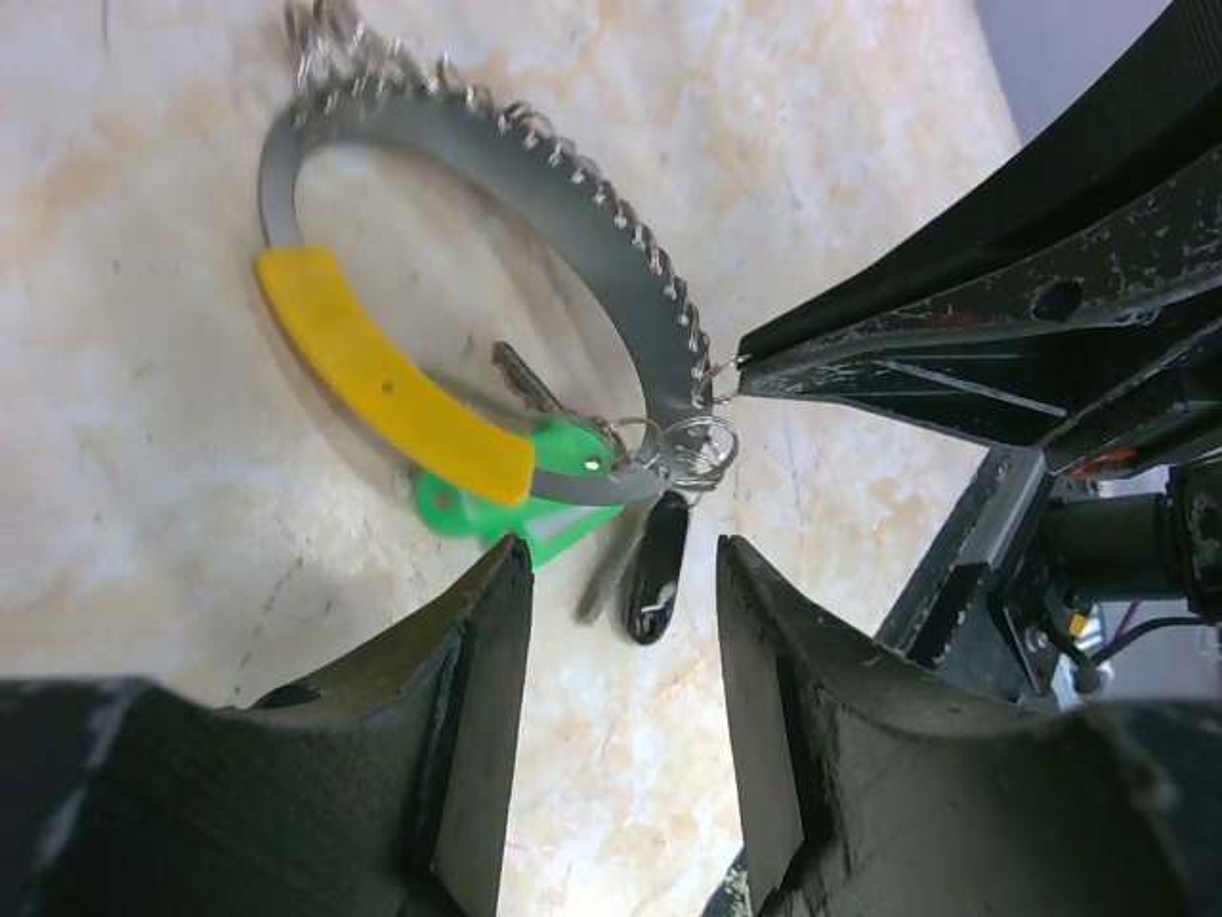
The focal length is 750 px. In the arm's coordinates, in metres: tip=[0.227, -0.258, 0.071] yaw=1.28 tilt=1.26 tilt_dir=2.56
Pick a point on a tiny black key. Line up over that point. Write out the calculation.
Tiny black key: pixel (659, 558)
Going straight down, the gripper lands at: (473, 583)
Gap right in the image ≈ 0.058 m
Gap up in the image ≈ 0.011 m
Image right, in the arm's axes = (cos(yaw), sin(yaw)) = (cos(1.28), sin(1.28)) = (0.287, 0.958)
Image up, in the arm's axes = (-sin(yaw), cos(yaw)) = (-0.958, 0.287)
Move = gap right × image right + gap up × image up = 0.058 × (0.287, 0.958) + 0.011 × (-0.958, 0.287) = (0.006, 0.059) m
New position = tip + move = (0.227, -0.258) + (0.006, 0.059) = (0.233, -0.199) m
Distance to move = √(0.006² + 0.059²) = 0.059 m
Lined up already (within 0.02 m)? 0.059 ≥ 0.02, so no
